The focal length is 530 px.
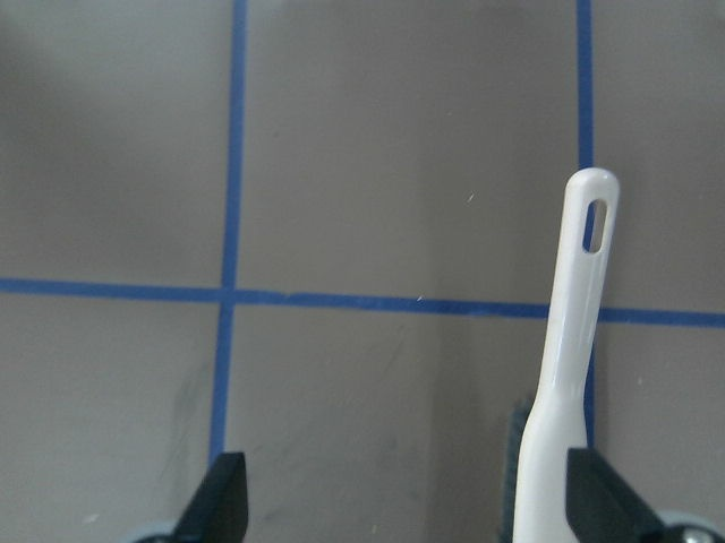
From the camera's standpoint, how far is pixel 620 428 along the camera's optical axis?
0.333 meters

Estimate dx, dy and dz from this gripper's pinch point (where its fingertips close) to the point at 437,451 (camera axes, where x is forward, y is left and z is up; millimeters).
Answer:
(175, -35, -56)

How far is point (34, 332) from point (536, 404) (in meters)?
0.324

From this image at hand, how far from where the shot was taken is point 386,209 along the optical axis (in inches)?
13.72

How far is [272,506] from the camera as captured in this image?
33.6 cm

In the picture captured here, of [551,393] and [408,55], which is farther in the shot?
[408,55]

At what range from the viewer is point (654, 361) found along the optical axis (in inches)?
13.22

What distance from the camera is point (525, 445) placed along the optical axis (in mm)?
281

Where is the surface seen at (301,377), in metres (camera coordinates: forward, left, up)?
(0.341, 0.040, -0.067)

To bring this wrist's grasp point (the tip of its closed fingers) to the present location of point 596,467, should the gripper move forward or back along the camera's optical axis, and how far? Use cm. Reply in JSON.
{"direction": "back", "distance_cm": 2.9}

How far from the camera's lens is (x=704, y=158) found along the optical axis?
344 millimetres

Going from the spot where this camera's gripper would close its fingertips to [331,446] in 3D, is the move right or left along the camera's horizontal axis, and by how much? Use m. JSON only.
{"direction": "left", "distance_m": 0.033}

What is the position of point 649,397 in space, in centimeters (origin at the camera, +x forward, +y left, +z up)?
(33.4, -18.2, -7.9)

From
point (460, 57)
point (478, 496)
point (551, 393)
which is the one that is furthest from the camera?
point (460, 57)

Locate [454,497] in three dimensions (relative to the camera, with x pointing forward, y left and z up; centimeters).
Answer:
(33.3, -5.7, -14.2)

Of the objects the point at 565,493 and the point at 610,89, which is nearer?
the point at 565,493

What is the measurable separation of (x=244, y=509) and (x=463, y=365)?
218 mm

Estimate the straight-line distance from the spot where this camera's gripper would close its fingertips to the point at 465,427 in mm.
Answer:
188

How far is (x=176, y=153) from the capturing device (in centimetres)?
35.6

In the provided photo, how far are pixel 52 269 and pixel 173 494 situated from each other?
0.170m

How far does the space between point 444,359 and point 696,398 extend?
0.161 m

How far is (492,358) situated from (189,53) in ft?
0.950

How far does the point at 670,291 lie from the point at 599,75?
0.493 feet

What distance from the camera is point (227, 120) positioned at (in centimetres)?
35.7

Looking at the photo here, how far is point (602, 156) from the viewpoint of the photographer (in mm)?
347

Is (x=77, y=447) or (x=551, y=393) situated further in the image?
(x=77, y=447)

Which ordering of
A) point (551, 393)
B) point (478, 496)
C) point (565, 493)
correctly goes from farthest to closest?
point (478, 496) → point (551, 393) → point (565, 493)
